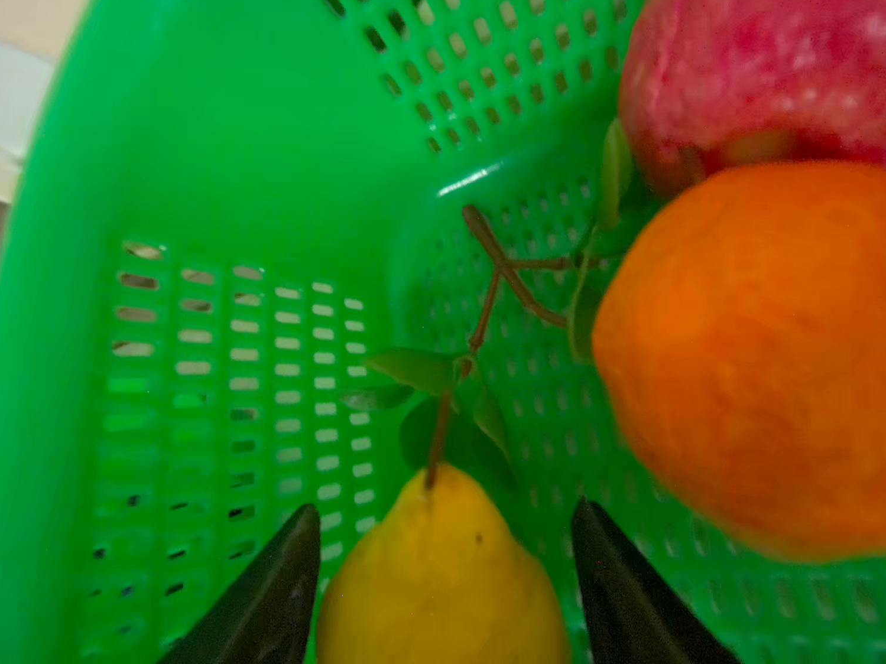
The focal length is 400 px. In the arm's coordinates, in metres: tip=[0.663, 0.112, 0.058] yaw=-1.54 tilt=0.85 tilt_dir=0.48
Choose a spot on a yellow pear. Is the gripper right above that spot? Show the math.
Yellow pear: pixel (439, 591)
Where the gripper would land: (443, 526)
Offset right in the image ≈ 0.007 m
Offset up in the image ≈ -0.007 m
Image right, in the arm's axes = (cos(yaw), sin(yaw)) = (cos(-1.54), sin(-1.54)) = (0.031, -1.000)
Image up, in the arm's axes = (-sin(yaw), cos(yaw)) = (1.000, 0.031)
Move = offset right × image right + offset up × image up = 0.007 × (0.031, -1.000) + (-0.007) × (1.000, 0.031) = (-0.007, -0.007) m
Goal = tip + move = (0.663, 0.112) + (-0.007, -0.007) = (0.656, 0.105) m
Distance to move = √((-0.007)² + (-0.007)²) = 0.010 m
Lined up (within 0.02 m)? 0.010 < 0.02, so yes
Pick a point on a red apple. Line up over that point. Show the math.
Red apple: pixel (797, 57)
Where the gripper would land: (443, 526)
Offset right in the image ≈ 0.073 m
Offset up in the image ≈ 0.070 m
Image right, in the arm's axes = (cos(yaw), sin(yaw)) = (cos(-1.54), sin(-1.54)) = (0.031, -1.000)
Image up, in the arm's axes = (-sin(yaw), cos(yaw)) = (1.000, 0.031)
Move = offset right × image right + offset up × image up = 0.073 × (0.031, -1.000) + 0.070 × (1.000, 0.031) = (0.072, -0.071) m
Goal = tip + move = (0.663, 0.112) + (0.072, -0.071) = (0.735, 0.041) m
Distance to move = √(0.072² + (-0.071)²) = 0.101 m
Lined up to begin with (within 0.02 m)? 0.101 ≥ 0.02, so no
